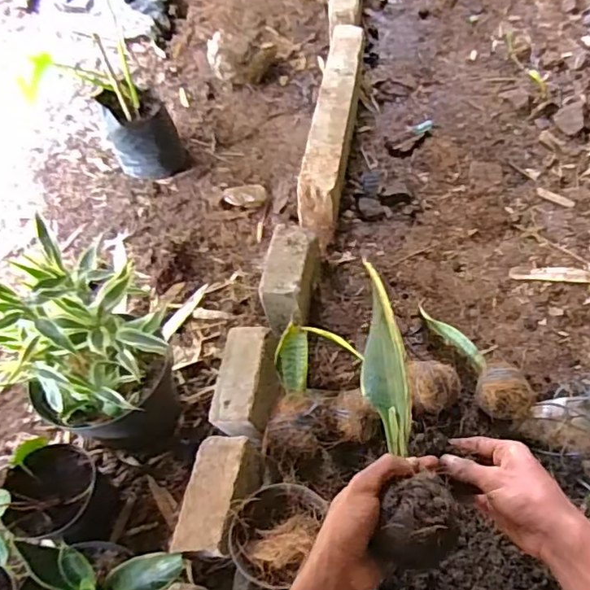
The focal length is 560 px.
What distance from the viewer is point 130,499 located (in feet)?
3.288

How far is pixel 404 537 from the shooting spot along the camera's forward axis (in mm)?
414

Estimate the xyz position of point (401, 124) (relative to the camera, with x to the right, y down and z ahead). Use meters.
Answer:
(0.294, -0.441, 1.514)

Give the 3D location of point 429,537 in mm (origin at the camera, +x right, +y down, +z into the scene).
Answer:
(106, 193, 410)

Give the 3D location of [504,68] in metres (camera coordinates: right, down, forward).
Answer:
(0.610, -0.640, 1.613)

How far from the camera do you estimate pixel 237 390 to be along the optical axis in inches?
37.81

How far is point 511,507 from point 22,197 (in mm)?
1417

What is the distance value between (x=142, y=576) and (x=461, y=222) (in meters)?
0.980

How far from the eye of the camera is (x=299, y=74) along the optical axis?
1.715 metres

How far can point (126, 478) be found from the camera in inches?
40.69

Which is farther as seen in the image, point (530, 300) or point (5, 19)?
point (5, 19)

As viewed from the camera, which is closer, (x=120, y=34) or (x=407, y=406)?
(x=407, y=406)

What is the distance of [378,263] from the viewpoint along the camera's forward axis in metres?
1.212

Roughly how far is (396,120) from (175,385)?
912mm

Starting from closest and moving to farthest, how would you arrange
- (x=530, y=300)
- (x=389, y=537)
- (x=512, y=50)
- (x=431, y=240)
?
(x=389, y=537) → (x=530, y=300) → (x=431, y=240) → (x=512, y=50)

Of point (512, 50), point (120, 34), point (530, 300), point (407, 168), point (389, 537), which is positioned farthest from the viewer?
point (120, 34)

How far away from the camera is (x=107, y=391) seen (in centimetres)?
89.4

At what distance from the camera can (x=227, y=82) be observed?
5.582ft

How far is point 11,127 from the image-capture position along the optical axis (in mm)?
1608

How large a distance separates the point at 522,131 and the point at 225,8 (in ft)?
3.493

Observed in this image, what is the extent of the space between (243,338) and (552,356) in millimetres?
604

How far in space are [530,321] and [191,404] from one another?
700 mm

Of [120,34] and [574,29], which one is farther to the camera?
[120,34]
